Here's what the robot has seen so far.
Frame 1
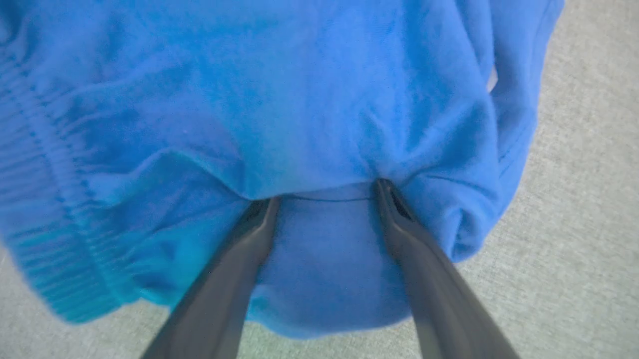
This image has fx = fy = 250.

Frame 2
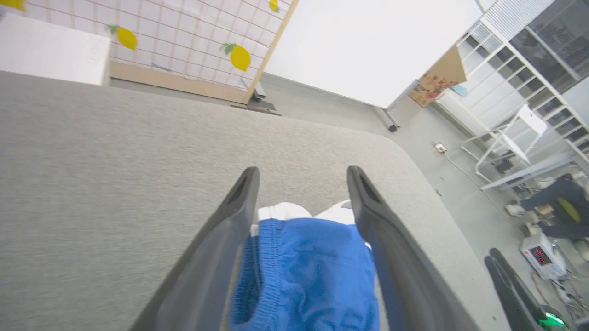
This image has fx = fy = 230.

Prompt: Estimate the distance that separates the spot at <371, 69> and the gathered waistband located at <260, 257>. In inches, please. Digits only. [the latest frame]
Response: 53.6

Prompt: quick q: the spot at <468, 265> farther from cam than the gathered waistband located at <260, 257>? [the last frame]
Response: yes

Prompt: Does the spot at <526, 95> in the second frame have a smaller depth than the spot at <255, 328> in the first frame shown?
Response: no

